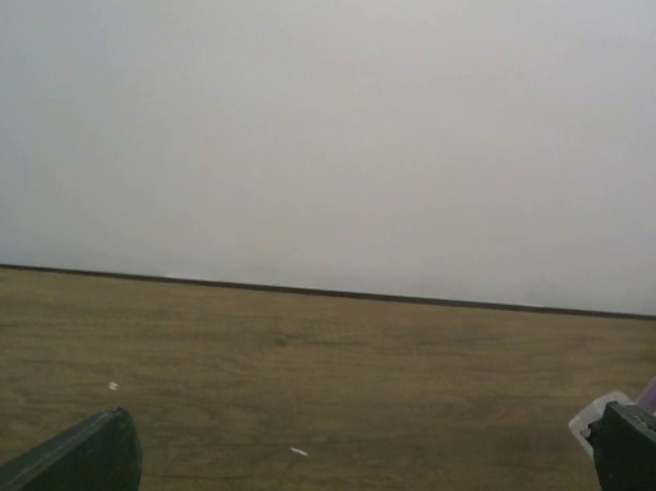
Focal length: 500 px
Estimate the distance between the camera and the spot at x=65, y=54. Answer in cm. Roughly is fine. 50cm
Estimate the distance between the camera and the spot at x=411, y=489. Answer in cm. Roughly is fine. 45cm
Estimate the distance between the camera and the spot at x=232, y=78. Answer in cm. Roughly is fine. 53cm
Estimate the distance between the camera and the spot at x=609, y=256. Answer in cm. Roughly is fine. 78cm
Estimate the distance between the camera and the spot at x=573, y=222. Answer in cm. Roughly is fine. 72cm
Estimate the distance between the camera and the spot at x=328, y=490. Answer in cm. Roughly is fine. 43cm
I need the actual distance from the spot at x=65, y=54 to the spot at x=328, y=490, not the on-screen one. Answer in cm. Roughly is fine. 47cm
